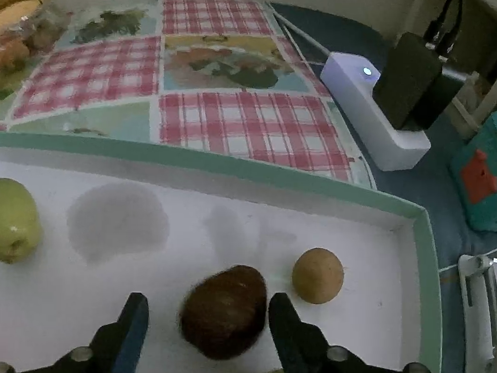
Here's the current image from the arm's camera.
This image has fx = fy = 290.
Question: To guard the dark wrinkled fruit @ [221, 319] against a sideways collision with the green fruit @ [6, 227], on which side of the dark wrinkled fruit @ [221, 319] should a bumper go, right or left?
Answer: left

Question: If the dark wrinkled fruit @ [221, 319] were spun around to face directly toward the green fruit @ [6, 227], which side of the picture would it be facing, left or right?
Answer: left

